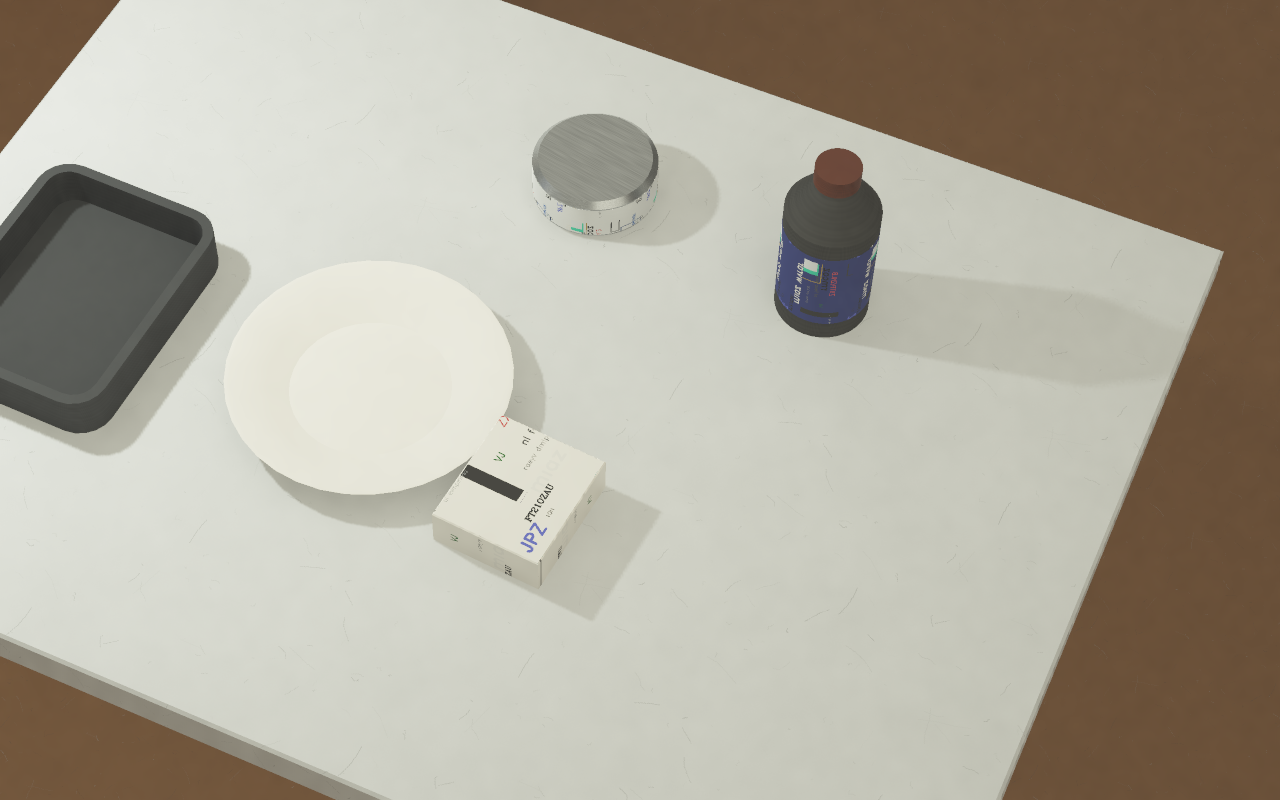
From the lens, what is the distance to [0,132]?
302.7 centimetres

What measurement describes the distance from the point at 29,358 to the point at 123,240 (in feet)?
0.360

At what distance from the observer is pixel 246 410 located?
5.415 feet

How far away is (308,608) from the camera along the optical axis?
5.205ft

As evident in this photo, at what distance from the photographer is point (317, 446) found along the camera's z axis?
1.648m

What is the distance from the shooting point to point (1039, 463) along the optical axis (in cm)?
166.1

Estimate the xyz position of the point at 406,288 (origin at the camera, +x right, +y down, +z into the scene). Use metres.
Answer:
(-0.152, -0.073, 1.712)

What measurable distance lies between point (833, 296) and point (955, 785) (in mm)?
333

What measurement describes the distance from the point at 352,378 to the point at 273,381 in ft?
0.165

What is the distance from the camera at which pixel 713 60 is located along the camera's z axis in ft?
10.236

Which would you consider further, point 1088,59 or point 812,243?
point 1088,59

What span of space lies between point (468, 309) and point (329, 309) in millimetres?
91

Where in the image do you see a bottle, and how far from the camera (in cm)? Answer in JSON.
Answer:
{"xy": [828, 247], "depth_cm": 163.9}

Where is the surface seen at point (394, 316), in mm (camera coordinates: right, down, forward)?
(-160, -54, 1708)

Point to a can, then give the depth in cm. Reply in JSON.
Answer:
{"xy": [595, 174], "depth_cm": 174.5}

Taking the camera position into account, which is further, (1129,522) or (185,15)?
(1129,522)

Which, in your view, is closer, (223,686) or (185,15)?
(223,686)

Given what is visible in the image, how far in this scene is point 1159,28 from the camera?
316.8 centimetres

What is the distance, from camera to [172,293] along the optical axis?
168.2 cm
